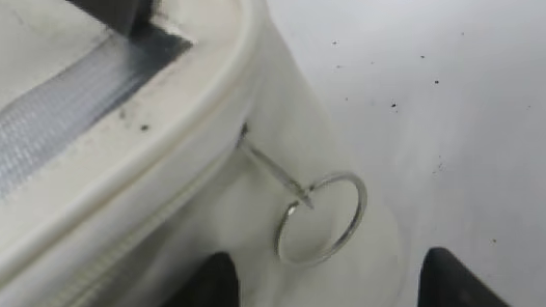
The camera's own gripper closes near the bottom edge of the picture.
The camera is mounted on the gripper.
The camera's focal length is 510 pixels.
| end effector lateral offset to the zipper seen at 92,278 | 4 cm left |
